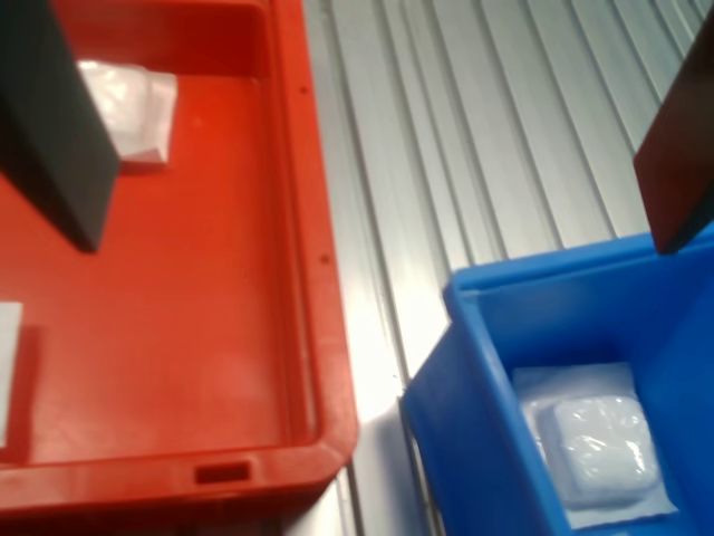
is the camera less than 100 mm away from the blue box located at [491, 369]
Answer:
no
Next, the distance between the spot at pixel [135, 228] and the blue box located at [491, 369]. (Unit: millimetres) Roughly is fine. Leave out the unit.
Answer:
232
Camera distance of the bandage located at [597, 447] (millimetres)? Roughly is fine. Leave out the unit.
Answer:
349
Now find how far the red box located at [222, 336] is from the spot at pixel [601, 430]. (Unit: millimetres) Roughly is fine. Leave out the unit.
Answer:
206
From the viewpoint of this shot, is the red box located at [222, 336] under 200 mm away?
Answer:
no
